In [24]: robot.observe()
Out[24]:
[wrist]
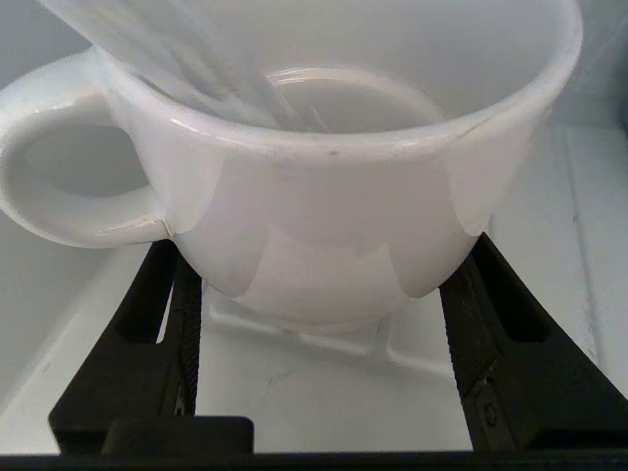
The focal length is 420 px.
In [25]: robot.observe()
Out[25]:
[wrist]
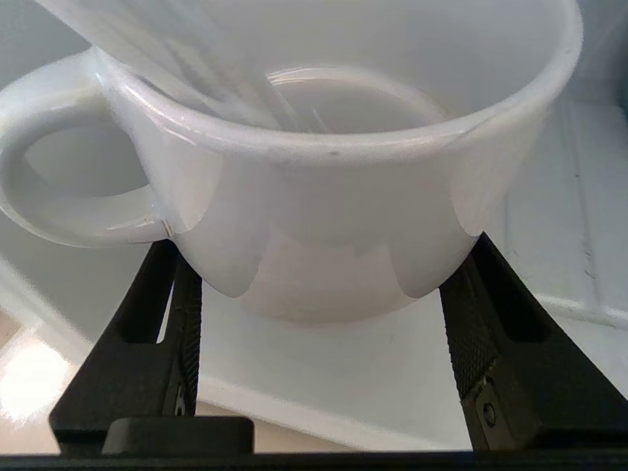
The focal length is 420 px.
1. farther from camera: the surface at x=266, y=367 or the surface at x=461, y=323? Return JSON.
{"value": "surface at x=266, y=367"}
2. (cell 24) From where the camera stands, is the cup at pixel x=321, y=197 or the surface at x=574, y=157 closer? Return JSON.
{"value": "cup at pixel x=321, y=197"}
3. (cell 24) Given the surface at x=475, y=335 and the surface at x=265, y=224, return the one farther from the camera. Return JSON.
{"value": "surface at x=475, y=335"}
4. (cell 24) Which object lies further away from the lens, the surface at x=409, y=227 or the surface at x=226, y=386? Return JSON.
{"value": "surface at x=226, y=386"}
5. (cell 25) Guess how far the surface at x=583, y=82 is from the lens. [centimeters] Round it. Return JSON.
{"value_cm": 23}
